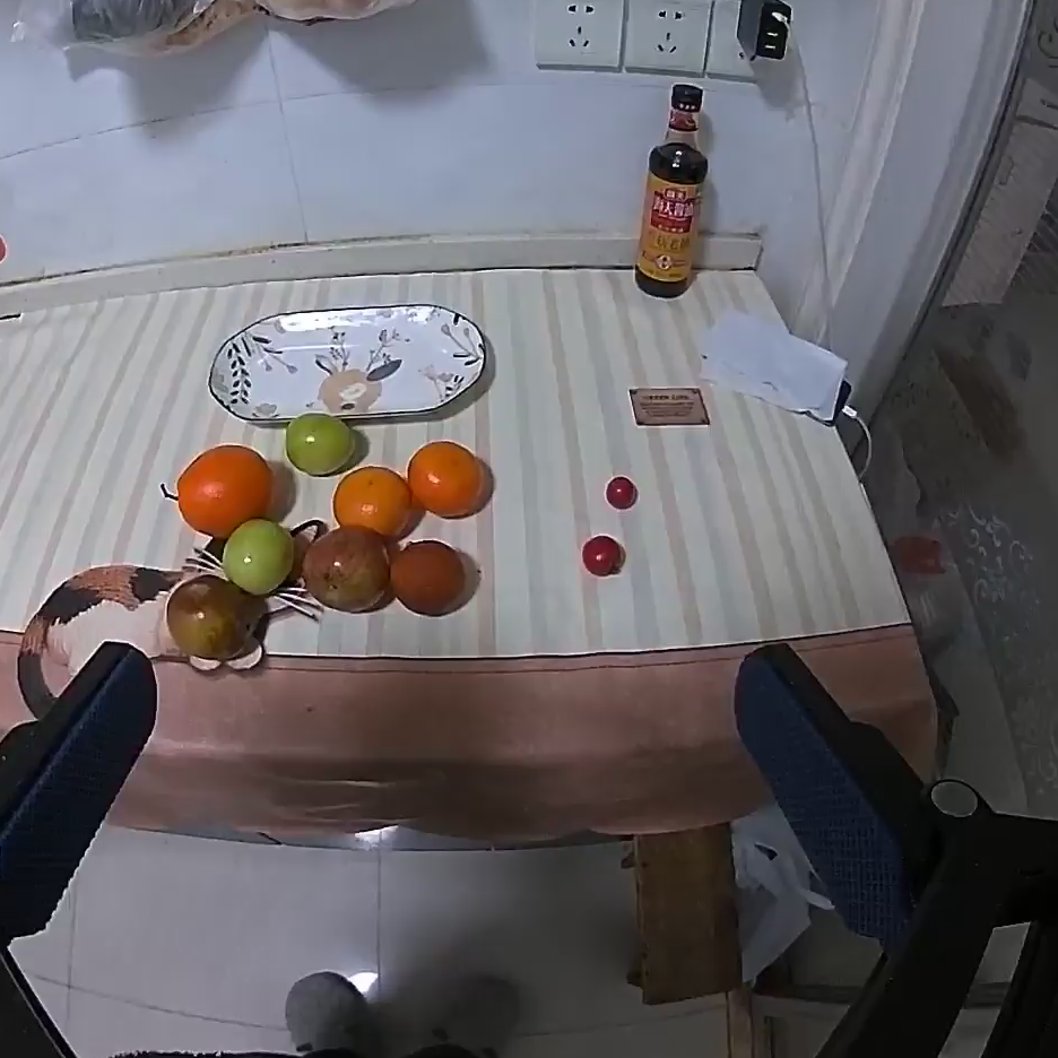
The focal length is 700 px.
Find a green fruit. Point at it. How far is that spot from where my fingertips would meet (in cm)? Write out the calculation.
Where the fingertips would meet: pixel (453, 642), depth ≈ 12.9 cm
Green fruit: pixel (258, 555), depth ≈ 53.6 cm
Forward = object depth − fingertip depth = 53.6 − 12.9 = 40.7 cm
Right of the fingertips ≈ -15.0 cm
Down from the fingertips ≈ 4.7 cm
Straight-line distance = √(forward² + right² + down²) = √(40.7² + (-15.0)² + 4.7²) = 43.6 cm
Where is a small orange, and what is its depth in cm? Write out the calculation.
Location: (447, 478)
Opposite edges: (407, 479), (485, 479)
Size in the image = 485 − 407 = 78 px
Physical size ≈ 6.4 cm
Depth = focal length × physical size ÷ size in the image = 700 × 6.4 ÷ 78 = 57.4 cm
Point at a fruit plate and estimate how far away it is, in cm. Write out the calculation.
Location: (415, 356)
Opposite edges: (209, 373), (486, 355)
Size in the image = √((486 − 209)² + (373 − 355)²) = 278 px
Physical size ≈ 28.0 cm
Depth = focal length × physical size ÷ size in the image = 700 × 28.0 ÷ 278 = 70.5 cm
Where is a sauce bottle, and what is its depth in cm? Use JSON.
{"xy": [678, 167], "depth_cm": 61.4}
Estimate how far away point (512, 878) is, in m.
1.049
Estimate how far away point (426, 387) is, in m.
0.669
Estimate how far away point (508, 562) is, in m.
0.560
